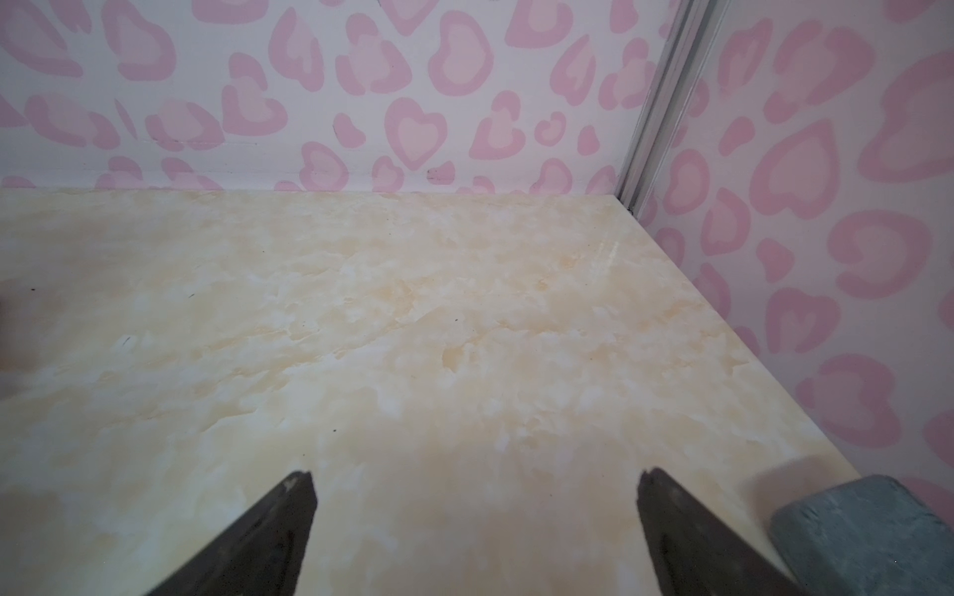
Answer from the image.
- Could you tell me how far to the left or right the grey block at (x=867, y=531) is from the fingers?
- I'd say 0.177 m right.
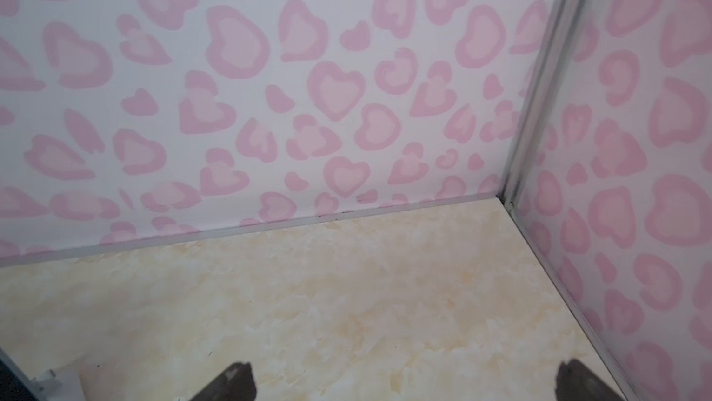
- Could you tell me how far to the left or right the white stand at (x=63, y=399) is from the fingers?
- I'd say 0.335 m left.
